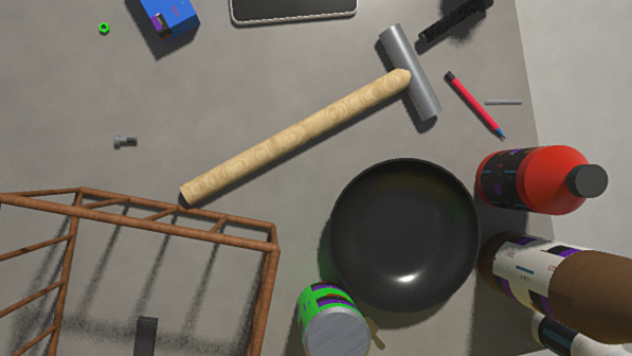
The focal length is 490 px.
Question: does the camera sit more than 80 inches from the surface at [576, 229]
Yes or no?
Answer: No.

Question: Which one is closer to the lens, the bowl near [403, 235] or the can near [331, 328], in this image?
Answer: The can.

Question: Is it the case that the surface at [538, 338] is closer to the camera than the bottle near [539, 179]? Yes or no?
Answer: No.

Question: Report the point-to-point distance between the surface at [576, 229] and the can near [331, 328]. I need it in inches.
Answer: Roughly 41.9 inches.

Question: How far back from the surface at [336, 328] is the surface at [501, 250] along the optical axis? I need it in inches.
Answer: Roughly 3.7 inches.

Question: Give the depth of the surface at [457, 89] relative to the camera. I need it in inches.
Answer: Roughly 23.3 inches.

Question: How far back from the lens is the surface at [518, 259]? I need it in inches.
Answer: Roughly 20.3 inches.

